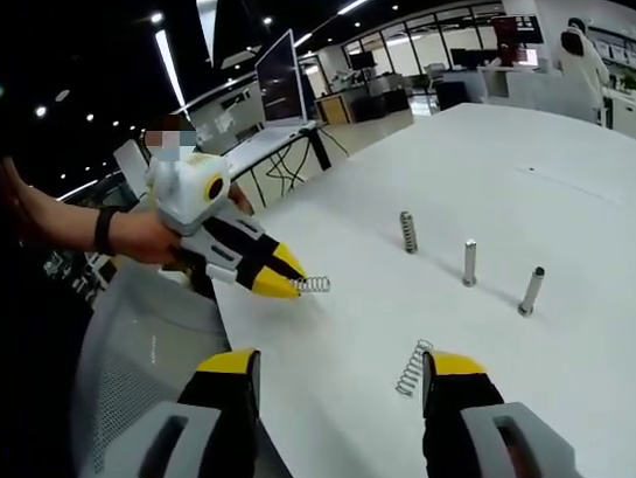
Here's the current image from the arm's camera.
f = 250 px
- Identify whichever of the point at (486,347) and the point at (430,316) lies farther from the camera. Use a full sentence.
- Depth comparison of the point at (486,347) and the point at (430,316): the farther is the point at (430,316).
- Is it the point at (252,54) or the point at (523,240) that's closer to the camera? Use a full sentence.
- Checking the point at (252,54) against the point at (523,240), the one with less depth is the point at (523,240).
- Based on this photo, what's the distance between the point at (501,180) and the point at (315,250)? Use a full sentence.
- The real-world distance between the point at (501,180) and the point at (315,250) is approximately 355 mm.
- How far does the camera sit from the point at (372,264)? Use a full sentence.
- The photo places the point at (372,264) at a depth of 317 mm.
- How much distance separates the camera from the point at (315,250)? Use a full sentence.
- The distance from the camera to the point at (315,250) is 392 mm.
- What's the distance from my viewpoint to the point at (501,180)? Use a full sentence.
- The point at (501,180) lies at roughly 345 mm from the camera.
